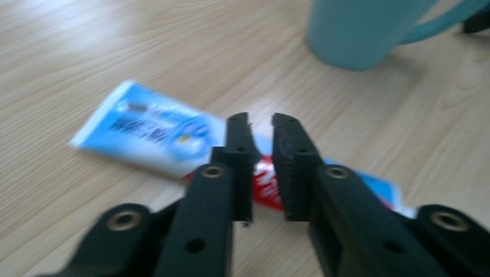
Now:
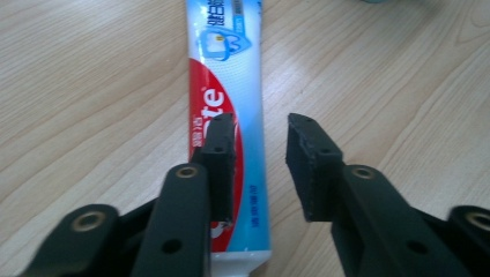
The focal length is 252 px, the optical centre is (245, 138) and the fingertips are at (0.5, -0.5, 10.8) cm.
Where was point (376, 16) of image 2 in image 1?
[362, 84]
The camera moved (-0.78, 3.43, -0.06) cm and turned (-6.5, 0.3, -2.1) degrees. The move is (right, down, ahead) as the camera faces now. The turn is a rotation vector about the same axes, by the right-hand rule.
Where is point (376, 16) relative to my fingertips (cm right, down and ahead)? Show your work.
In image 1: (362, 84)
Lens distortion: small
With the camera's turn undone = (362, 84) rotated by (6.5, -0.3, 2.1) degrees = (366, 58)
Shift in y = 58 − 16 = 42 px
Pixels from centre = 58 − 138 = -80 px
Depth = (focal length × move down − pixels from centre × move ahead) ÷ shift = (252 × 3.43 − (-80) × (-0.06)) ÷ 42 = (864.36 − 4.8) ÷ 42 = 859.56 ÷ 42 = 20.5 cm
Right of the camera ≈ 10.8 cm
Down from the camera ≈ -10.1 cm
From the fingertips = (right, down, depth) − fingertips = (10.8, -10.1, 20.5) − (0.5, -0.5, 10.8) = (10.3, -9.6, 9.7) cm
Is that point where the fingertips would close? no
